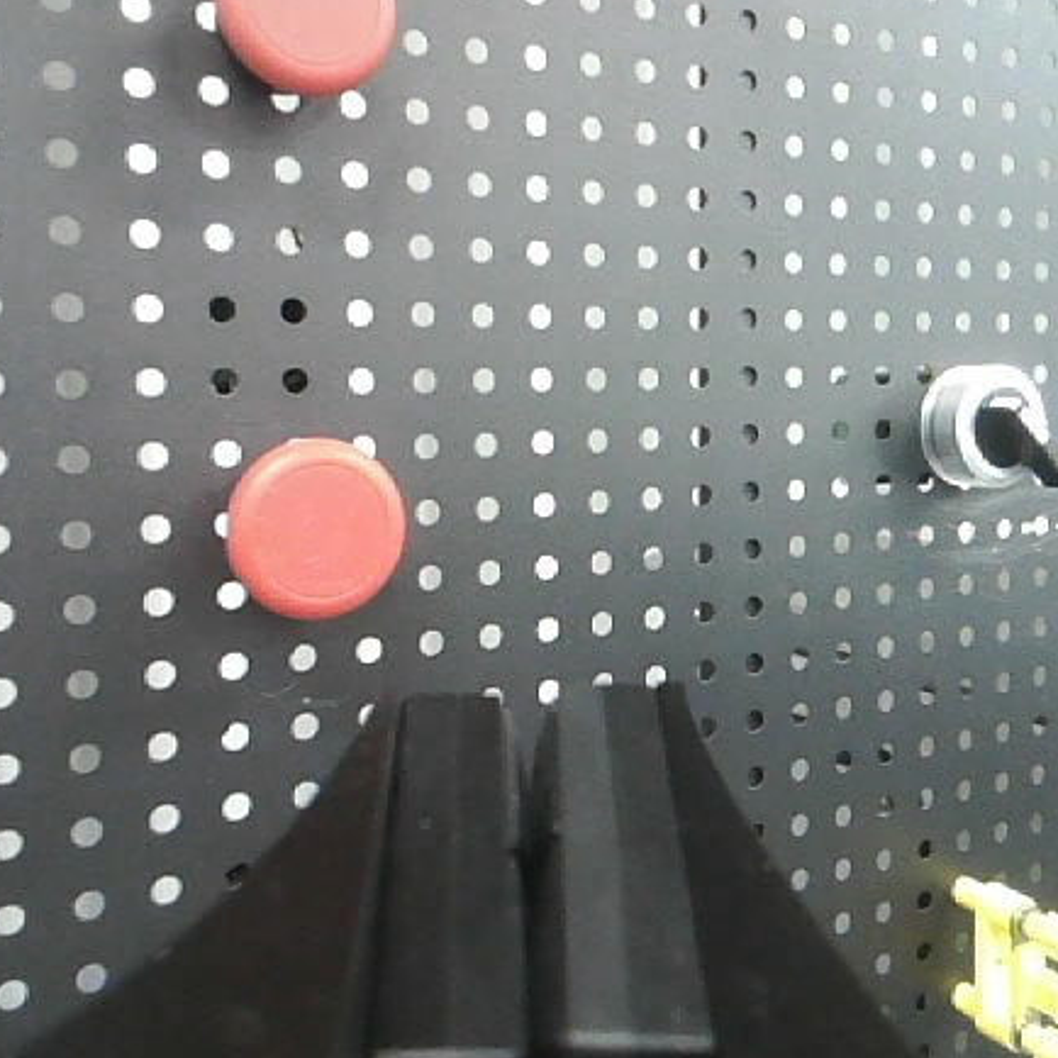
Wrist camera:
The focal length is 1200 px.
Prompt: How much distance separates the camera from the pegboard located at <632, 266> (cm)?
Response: Approximately 31.6 cm.

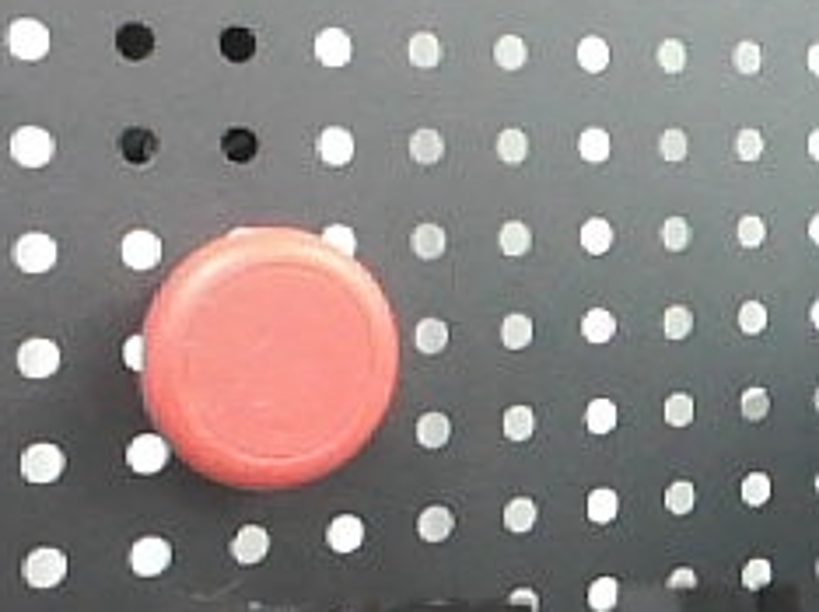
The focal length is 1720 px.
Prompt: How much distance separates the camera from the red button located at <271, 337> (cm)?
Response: Approximately 25.7 cm.

